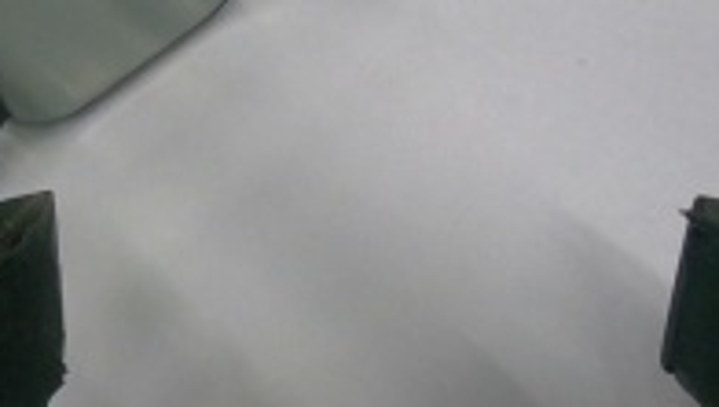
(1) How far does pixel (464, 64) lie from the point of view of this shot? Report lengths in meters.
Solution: 0.161
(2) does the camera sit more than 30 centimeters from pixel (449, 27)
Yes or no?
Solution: No.
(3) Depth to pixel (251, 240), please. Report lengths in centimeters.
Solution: 13.5
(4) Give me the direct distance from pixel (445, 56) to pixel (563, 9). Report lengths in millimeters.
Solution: 30
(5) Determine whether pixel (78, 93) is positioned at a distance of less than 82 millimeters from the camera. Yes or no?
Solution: No.
